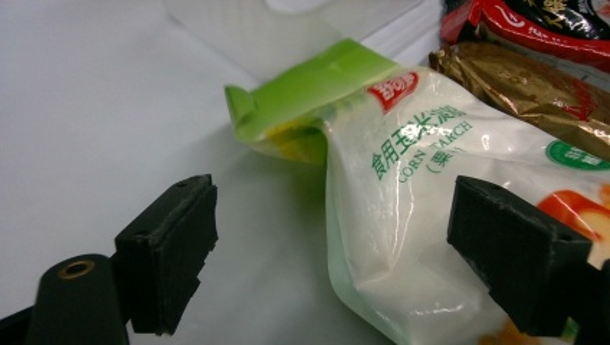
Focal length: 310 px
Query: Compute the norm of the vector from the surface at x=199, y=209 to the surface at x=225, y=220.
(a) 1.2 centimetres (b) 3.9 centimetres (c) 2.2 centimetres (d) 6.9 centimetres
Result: (d) 6.9 centimetres
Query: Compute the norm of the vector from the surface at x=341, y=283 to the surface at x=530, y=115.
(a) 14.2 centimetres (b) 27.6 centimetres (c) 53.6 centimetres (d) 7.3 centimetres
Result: (a) 14.2 centimetres
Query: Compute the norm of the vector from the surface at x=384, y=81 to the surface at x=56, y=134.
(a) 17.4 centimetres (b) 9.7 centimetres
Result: (a) 17.4 centimetres
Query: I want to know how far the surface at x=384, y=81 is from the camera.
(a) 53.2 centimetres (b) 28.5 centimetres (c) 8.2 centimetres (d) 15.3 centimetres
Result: (d) 15.3 centimetres
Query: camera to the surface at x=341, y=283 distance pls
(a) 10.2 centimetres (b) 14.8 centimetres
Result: (a) 10.2 centimetres
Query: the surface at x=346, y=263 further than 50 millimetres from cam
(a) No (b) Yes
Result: (b) Yes
